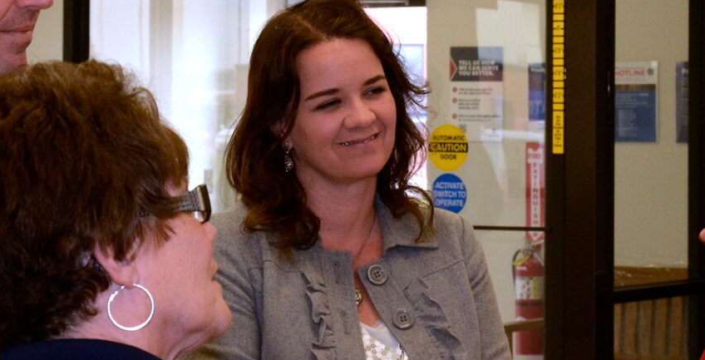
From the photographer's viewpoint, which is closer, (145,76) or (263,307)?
(263,307)

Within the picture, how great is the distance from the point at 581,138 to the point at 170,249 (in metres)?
4.49

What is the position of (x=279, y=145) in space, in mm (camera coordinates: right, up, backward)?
(-133, 65, -2581)

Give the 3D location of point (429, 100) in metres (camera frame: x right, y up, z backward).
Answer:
(0.34, 0.35, -6.10)

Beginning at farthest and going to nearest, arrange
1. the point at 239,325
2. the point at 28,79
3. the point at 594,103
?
1. the point at 594,103
2. the point at 239,325
3. the point at 28,79

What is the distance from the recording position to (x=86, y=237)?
1.41 meters

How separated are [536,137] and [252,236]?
143 inches

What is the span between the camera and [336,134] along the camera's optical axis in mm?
2502

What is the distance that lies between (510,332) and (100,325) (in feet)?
15.2

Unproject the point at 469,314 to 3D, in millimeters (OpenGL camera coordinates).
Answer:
(206, -237, -2442)

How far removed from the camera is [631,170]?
603 centimetres

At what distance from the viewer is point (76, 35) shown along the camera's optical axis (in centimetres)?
679

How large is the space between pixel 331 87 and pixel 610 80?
3513 millimetres

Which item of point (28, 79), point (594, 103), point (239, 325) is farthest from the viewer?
point (594, 103)

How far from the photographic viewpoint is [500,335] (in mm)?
2524

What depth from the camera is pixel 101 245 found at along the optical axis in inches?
56.0

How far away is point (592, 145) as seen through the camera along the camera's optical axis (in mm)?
5779

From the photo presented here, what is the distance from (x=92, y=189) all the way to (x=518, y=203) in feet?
15.2

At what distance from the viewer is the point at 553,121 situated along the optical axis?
19.2 feet

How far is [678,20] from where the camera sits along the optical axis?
6214 millimetres

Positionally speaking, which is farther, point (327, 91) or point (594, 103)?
point (594, 103)

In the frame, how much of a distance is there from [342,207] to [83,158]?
114 centimetres

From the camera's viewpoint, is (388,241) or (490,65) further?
(490,65)
